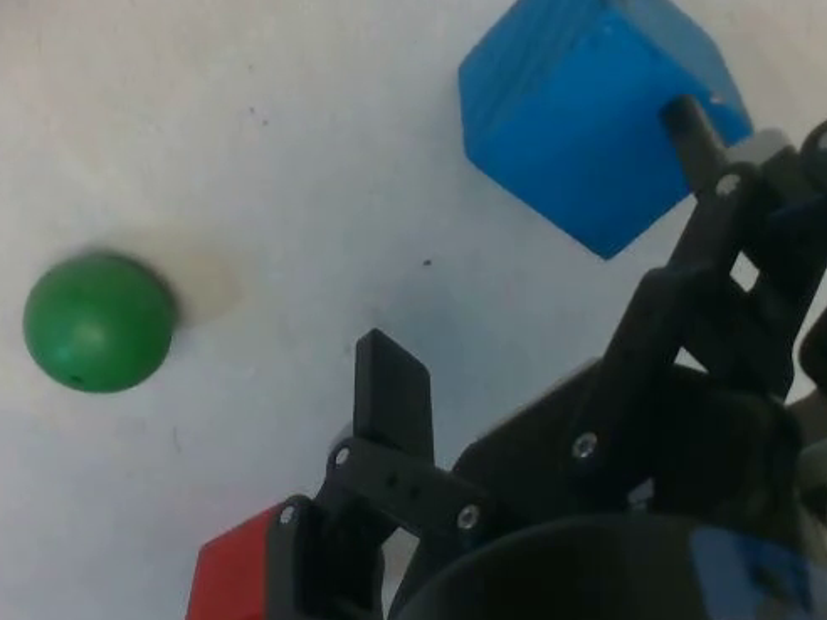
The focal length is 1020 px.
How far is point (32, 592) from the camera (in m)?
0.462
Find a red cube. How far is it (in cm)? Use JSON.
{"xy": [229, 614], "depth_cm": 39.4}
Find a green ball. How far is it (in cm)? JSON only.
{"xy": [101, 321], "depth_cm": 30.3}
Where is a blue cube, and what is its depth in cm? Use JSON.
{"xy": [594, 105], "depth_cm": 23.6}
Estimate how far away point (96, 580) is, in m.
0.455
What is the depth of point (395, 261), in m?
0.331
